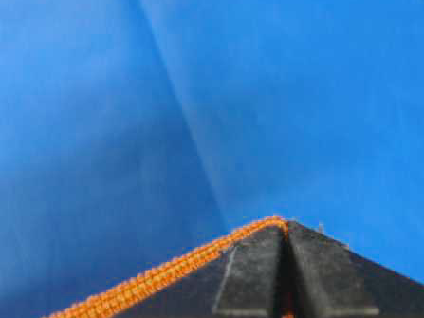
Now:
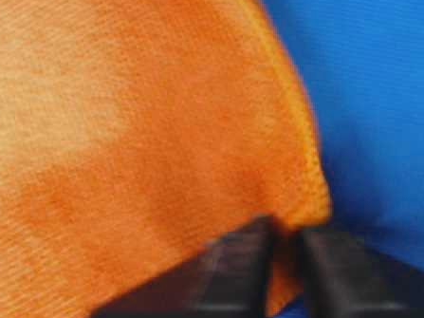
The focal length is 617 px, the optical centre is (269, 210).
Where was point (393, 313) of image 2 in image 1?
on the gripper
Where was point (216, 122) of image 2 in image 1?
hidden
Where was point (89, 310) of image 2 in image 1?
on the gripper
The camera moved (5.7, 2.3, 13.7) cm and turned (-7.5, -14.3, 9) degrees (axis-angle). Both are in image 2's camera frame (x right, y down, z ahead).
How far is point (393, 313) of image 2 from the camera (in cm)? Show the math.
In image 1: it moves with the camera, so can't triangulate
Estimated depth ~ 9.1 cm
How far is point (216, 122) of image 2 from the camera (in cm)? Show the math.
In image 1: hidden, so can't triangulate
Estimated depth ~ 17.4 cm
